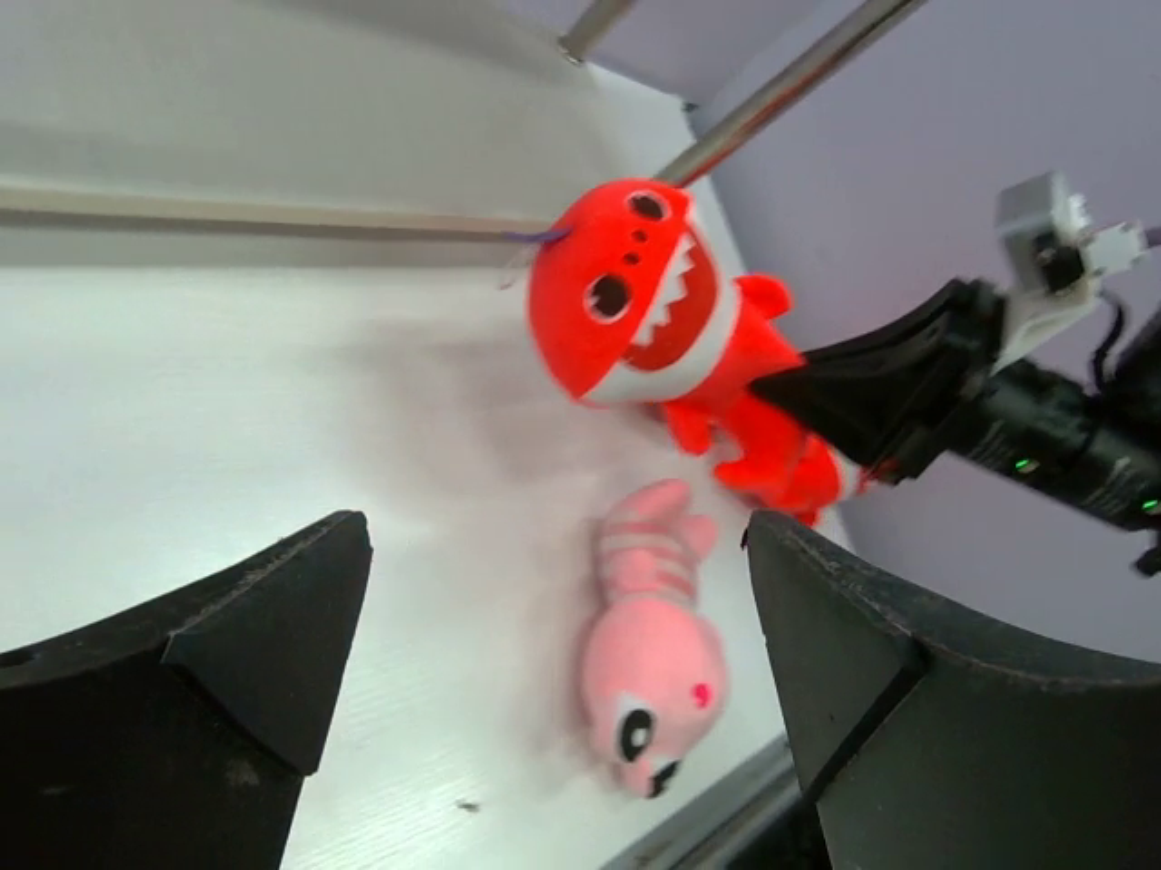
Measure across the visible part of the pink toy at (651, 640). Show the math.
True span ~ 18.7 cm
Opposite edges: (639, 492), (663, 786)
Span in the image = sqrt((663 - 639)**2 + (786 - 492)**2) = 295 px
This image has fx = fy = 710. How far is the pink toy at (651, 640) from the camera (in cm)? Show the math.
Depth = focal length * true span / span in the image = 710 * 18.7 / 295 = 45.0 cm
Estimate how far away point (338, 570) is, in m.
0.13
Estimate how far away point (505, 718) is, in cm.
42.7
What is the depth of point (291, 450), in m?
0.40
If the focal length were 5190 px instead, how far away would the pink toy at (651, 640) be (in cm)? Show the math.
Depth = focal length * true span / span in the image = 5190 * 18.7 / 295 = 329.0 cm
